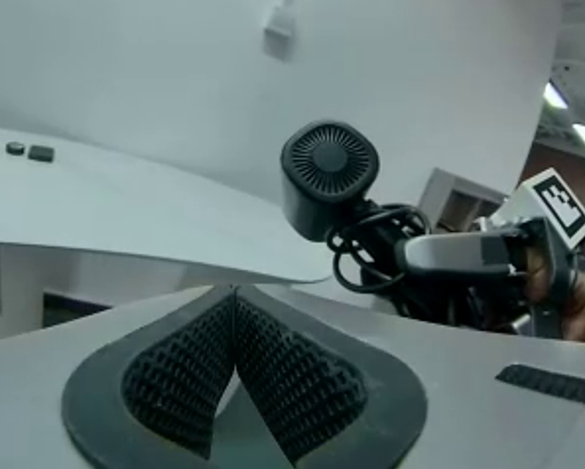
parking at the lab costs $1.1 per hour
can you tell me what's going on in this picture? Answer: a gripper with dark textured jaws is in front of what looks like a hair dryer with a coiled black cord, with a hand and a black and white marker off to the right and pale surfaces around.
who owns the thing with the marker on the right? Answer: can't tell from the photo
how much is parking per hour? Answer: $1.1
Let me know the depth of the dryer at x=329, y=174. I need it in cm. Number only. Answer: 21.7
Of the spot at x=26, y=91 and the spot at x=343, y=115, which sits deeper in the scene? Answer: spot at x=343, y=115
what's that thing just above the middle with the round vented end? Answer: looks like a dark hair dryer
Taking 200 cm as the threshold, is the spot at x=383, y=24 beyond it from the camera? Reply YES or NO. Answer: NO
